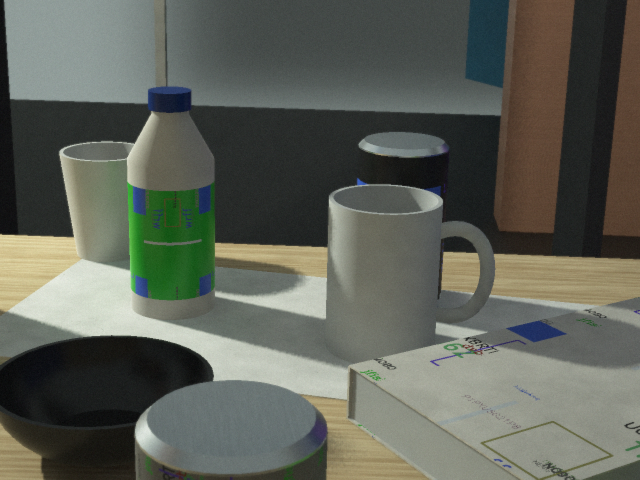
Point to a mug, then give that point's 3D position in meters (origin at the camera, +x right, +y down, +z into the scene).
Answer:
[391, 271], at (0.045, 0.020, 0.701)

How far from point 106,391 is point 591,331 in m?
0.300

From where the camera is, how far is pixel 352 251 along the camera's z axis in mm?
704

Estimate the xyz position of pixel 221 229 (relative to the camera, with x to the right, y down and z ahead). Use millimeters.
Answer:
(-301, -32, 3400)

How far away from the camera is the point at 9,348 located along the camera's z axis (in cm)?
73.5

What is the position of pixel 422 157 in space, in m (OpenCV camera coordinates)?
(0.072, -0.058, 0.778)

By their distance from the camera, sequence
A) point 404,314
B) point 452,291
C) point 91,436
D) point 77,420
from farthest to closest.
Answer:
point 452,291
point 404,314
point 77,420
point 91,436

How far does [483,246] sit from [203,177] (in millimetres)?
199

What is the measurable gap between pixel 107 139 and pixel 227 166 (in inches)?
26.33

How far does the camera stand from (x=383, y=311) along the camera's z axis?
70.9 centimetres

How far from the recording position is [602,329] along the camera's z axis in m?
0.700

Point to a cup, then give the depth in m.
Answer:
(98, 198), 0.883 m

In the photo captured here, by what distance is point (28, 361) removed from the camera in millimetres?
634

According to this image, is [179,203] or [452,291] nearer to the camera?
[179,203]

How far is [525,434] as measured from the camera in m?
0.561

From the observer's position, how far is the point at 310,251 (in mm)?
949

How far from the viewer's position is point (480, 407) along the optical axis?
59.0cm

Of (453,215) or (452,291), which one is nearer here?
(452,291)

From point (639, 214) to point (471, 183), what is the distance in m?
0.756
